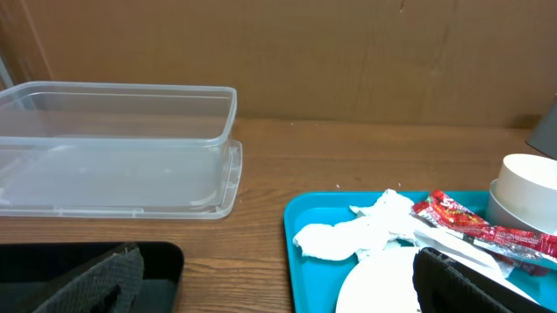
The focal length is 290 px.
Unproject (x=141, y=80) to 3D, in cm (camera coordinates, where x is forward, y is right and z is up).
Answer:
(56.6, -27.2, 15.2)

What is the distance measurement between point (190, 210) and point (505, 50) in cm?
65.4

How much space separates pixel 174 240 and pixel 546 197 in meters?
0.39

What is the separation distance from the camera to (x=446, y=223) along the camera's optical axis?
32.2 centimetres

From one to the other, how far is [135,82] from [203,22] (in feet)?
0.62

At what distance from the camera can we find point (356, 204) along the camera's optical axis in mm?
368

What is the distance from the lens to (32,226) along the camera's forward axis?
0.32m

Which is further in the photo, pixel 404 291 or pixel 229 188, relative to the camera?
pixel 229 188

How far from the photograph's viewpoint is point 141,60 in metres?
0.55

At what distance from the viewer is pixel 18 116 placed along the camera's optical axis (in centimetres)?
40.0

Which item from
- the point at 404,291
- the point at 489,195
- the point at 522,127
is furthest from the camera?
the point at 522,127

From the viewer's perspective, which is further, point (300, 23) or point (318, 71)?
point (318, 71)

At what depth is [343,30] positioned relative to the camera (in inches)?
20.59

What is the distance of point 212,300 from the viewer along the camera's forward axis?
255mm

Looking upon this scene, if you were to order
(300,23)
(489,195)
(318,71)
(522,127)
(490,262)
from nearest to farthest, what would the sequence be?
(490,262)
(489,195)
(300,23)
(318,71)
(522,127)

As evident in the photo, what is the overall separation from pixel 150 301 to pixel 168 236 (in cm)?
7.8

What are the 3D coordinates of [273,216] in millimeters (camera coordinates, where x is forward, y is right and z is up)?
(352, -7, -74)

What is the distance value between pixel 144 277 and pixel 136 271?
20.7cm

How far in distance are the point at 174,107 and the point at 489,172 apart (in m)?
0.53

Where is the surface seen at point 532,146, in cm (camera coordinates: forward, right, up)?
(56.1, 50.9, 1.9)

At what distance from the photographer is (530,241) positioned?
282mm

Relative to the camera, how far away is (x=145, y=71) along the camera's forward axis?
0.56 metres

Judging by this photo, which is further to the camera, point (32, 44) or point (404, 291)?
point (32, 44)
